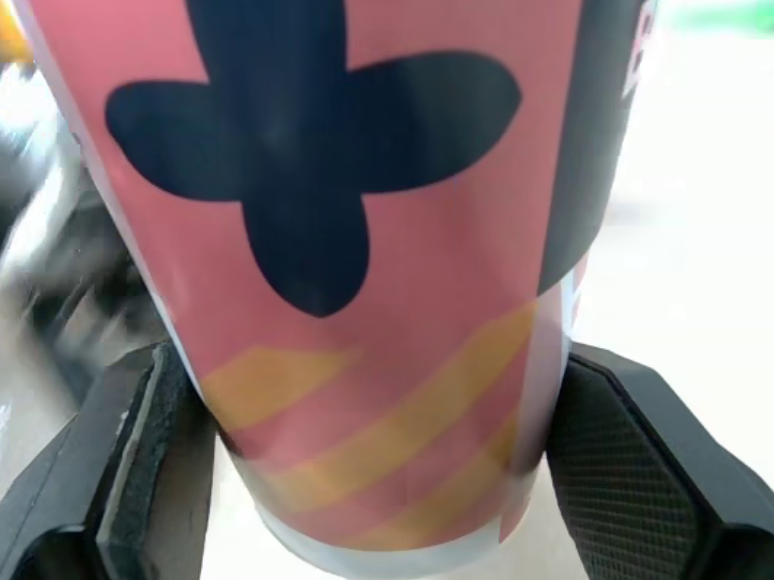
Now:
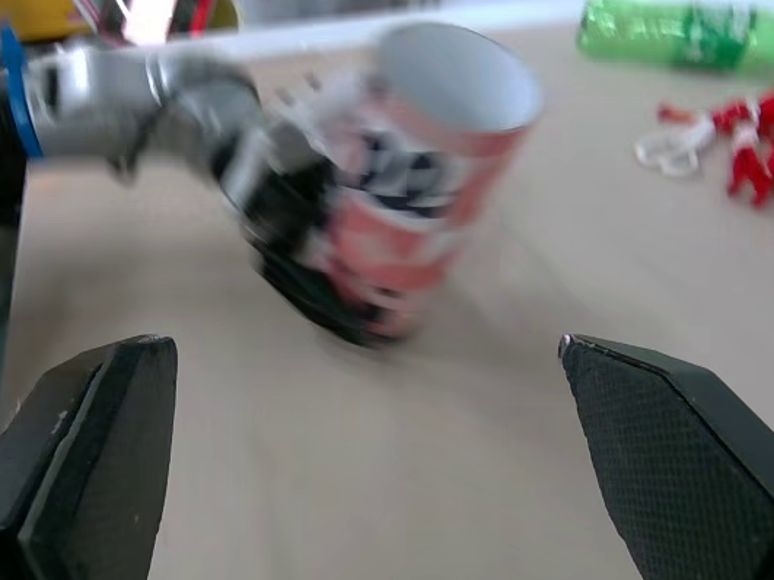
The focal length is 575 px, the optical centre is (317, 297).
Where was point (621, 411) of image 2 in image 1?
on the gripper
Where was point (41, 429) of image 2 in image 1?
on the gripper
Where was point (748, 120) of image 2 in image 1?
out of view
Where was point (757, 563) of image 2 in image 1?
on the gripper
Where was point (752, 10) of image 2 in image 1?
out of view
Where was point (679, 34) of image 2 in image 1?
out of view
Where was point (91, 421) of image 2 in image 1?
on the gripper
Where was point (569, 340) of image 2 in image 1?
on the gripper
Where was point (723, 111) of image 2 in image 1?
out of view
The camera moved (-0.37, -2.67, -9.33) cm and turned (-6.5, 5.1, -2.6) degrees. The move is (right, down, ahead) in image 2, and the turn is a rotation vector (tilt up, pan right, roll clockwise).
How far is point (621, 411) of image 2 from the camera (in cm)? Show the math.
In image 1: it moves with the camera, so can't triangulate
Depth ≈ 8.4 cm
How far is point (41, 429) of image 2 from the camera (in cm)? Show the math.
In image 1: it moves with the camera, so can't triangulate
Depth ≈ 6.4 cm
